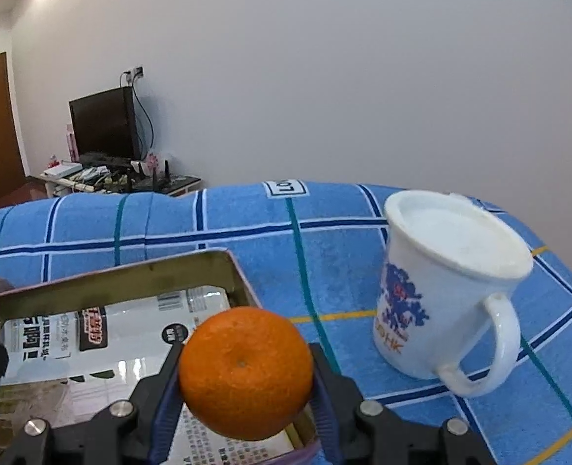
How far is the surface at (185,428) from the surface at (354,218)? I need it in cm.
20.7 cm.

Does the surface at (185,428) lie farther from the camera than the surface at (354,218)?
No.

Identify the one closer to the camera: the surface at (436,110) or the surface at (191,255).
The surface at (191,255).

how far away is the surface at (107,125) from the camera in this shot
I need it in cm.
151.3 cm.

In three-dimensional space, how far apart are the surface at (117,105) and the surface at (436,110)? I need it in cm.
154.9 cm.

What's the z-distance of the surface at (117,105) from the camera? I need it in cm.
140.2 cm.

